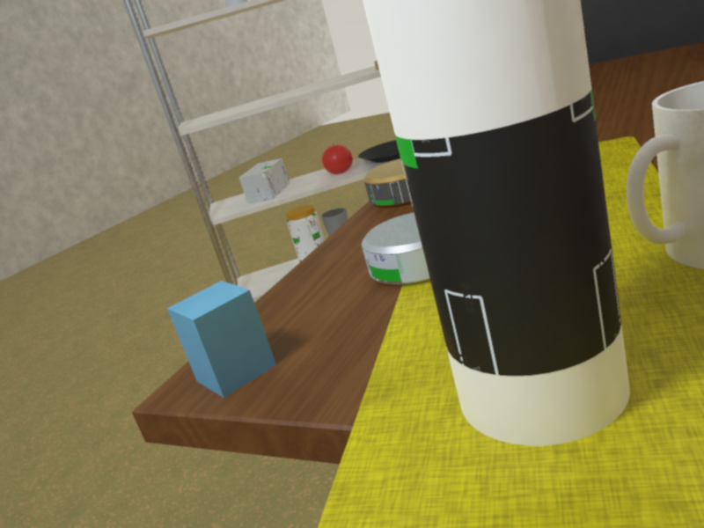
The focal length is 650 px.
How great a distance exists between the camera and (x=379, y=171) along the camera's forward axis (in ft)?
2.458

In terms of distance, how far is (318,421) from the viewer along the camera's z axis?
378mm

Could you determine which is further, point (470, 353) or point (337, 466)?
point (337, 466)

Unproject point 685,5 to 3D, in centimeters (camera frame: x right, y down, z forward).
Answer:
(58.7, -45.4, 113.4)

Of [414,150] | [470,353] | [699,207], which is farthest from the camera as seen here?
[699,207]

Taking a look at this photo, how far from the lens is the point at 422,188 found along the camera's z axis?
11.21 inches

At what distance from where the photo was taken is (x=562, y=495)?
27.8 centimetres

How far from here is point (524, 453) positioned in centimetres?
30.8

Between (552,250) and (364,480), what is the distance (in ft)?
0.478

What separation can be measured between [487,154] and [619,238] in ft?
0.932

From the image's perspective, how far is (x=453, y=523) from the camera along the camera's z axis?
0.280 m

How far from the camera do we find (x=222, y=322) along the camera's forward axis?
1.394 ft

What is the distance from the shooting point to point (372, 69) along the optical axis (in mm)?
1629

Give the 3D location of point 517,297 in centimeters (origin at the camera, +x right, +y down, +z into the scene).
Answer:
(7.2, 1.5, 28.1)

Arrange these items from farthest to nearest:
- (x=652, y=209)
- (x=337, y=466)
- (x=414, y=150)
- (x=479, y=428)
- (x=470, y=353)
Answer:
(x=337, y=466)
(x=652, y=209)
(x=479, y=428)
(x=470, y=353)
(x=414, y=150)

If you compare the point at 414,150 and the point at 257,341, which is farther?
the point at 257,341

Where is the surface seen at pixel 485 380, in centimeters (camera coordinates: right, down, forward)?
(6.4, 5.6, 30.9)

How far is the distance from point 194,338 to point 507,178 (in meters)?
0.248

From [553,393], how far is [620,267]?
19.2 cm

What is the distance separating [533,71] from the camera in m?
0.247

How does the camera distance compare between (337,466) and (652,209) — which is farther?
(337,466)

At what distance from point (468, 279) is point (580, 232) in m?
0.051

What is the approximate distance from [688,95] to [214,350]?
36.6 centimetres
